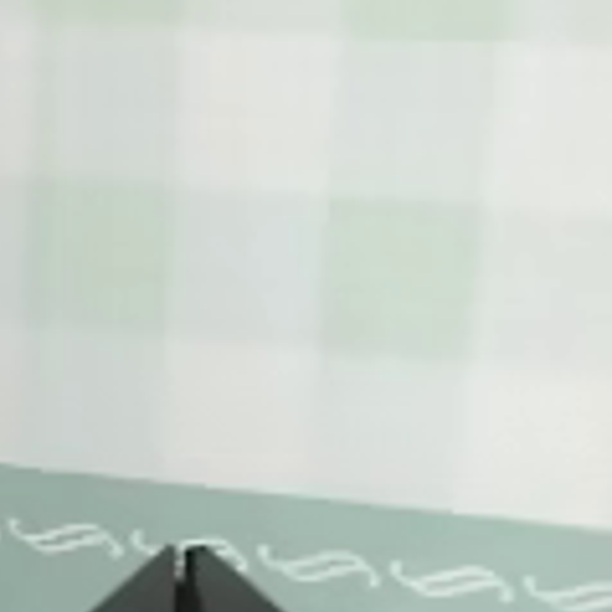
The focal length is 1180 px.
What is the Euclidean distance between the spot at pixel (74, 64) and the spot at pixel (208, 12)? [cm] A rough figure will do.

4cm

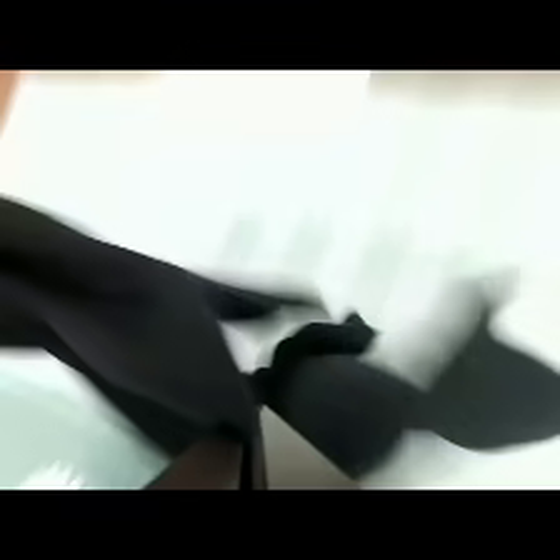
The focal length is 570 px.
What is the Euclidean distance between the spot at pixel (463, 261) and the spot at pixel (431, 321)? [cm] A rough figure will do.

6cm

